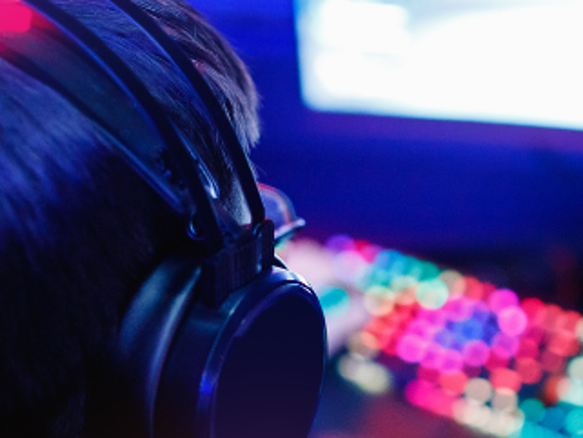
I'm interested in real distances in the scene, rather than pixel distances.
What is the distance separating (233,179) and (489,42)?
0.64m

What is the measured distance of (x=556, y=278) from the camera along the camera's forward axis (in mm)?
1083

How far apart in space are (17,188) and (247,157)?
12cm

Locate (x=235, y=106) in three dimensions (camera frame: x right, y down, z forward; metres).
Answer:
(-0.02, -0.05, 0.52)

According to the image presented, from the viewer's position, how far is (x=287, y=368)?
1.65 ft

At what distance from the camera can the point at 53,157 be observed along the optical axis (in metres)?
0.41

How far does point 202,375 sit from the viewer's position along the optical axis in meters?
0.45

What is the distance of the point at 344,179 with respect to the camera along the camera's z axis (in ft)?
4.34

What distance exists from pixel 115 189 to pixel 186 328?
6cm

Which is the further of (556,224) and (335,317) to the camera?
(556,224)

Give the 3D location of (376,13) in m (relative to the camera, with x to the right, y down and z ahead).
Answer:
(0.08, -0.18, 1.13)

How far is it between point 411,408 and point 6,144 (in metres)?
0.57

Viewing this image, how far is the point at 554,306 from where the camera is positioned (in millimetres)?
1003

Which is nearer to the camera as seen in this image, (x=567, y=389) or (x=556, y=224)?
(x=567, y=389)

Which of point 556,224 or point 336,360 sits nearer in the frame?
point 336,360

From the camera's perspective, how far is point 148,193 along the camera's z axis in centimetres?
45

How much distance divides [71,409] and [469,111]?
74cm

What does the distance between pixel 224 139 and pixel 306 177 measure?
86 centimetres

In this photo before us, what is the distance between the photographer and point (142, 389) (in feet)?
1.46

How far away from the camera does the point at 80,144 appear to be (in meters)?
0.41

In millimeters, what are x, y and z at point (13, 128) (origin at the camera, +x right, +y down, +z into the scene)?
(-85, -28, 399)
